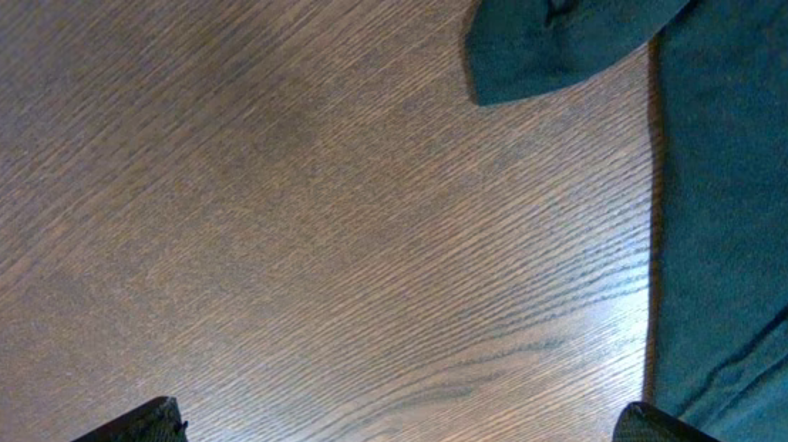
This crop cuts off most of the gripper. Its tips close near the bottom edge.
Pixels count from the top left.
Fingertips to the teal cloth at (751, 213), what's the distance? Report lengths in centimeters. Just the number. 19.0
